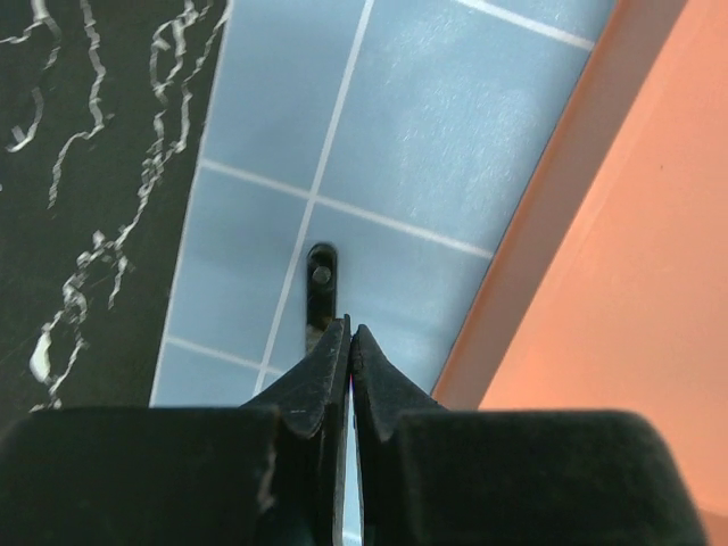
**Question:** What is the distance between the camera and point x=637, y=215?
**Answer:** 0.162 meters

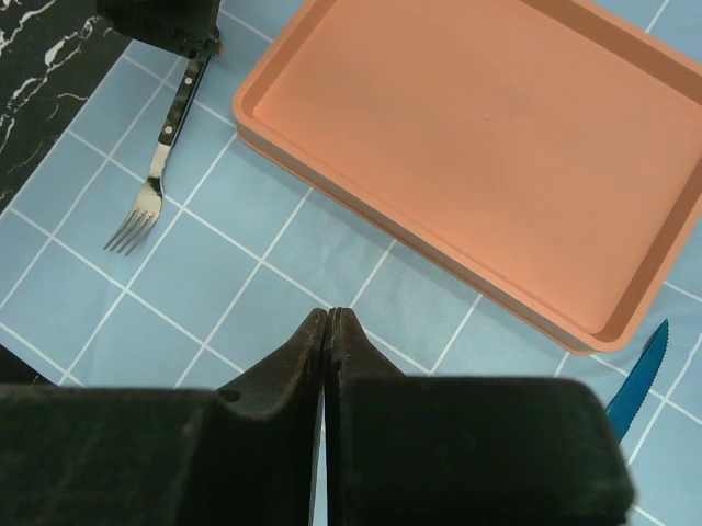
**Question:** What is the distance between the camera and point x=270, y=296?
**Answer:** 0.350 meters

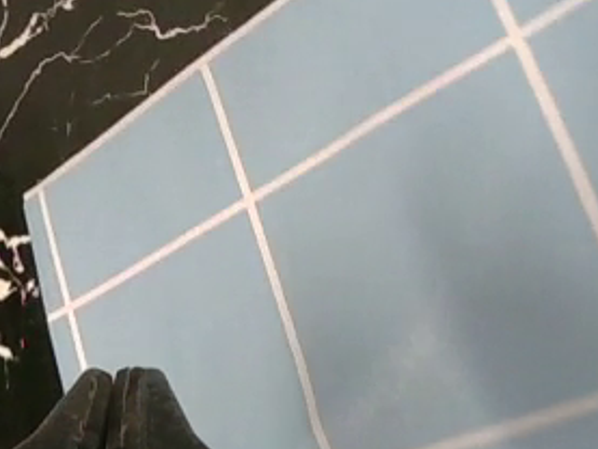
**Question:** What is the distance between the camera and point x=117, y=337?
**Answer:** 0.271 meters

